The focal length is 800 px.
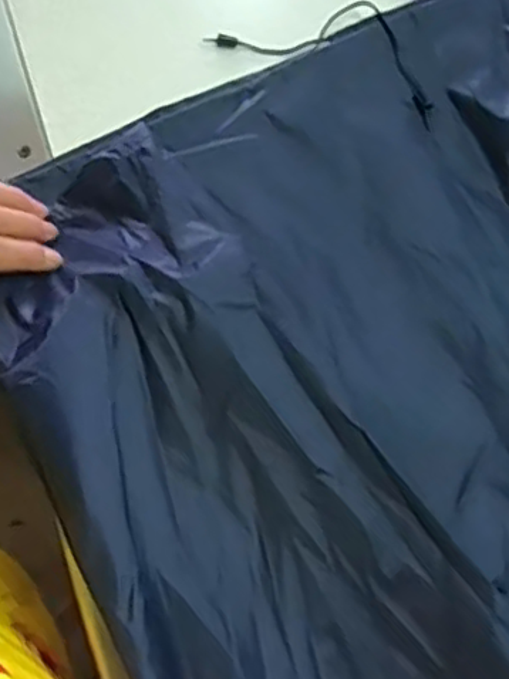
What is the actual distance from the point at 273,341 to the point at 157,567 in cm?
13.5

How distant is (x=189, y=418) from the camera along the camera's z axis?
0.43m

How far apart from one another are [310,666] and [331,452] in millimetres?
109

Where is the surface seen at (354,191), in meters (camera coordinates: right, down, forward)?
(0.066, -0.098, 0.521)

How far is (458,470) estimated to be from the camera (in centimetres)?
46.4

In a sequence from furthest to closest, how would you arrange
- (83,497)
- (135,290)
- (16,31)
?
(16,31)
(135,290)
(83,497)

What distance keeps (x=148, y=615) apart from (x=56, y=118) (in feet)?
1.03

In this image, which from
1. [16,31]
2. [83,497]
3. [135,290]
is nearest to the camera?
[83,497]

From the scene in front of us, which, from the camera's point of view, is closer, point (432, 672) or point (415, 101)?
point (432, 672)

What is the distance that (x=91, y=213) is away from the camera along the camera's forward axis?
479mm

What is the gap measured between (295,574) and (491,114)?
0.32 m

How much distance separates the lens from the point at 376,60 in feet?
1.78

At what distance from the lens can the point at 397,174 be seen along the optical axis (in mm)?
527

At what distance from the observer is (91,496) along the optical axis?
0.39 metres

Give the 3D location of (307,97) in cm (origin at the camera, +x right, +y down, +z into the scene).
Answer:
(3.6, -16.3, 53.1)

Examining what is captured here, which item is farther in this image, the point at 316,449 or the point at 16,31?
the point at 16,31

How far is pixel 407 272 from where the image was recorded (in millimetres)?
508

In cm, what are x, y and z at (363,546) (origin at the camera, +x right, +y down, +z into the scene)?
(5.7, 10.8, 42.4)

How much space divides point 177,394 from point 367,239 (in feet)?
0.56

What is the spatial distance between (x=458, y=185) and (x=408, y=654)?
29.2cm

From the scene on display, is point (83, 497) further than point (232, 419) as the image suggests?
No

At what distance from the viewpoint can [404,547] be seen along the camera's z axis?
16.73 inches

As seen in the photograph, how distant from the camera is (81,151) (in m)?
0.50
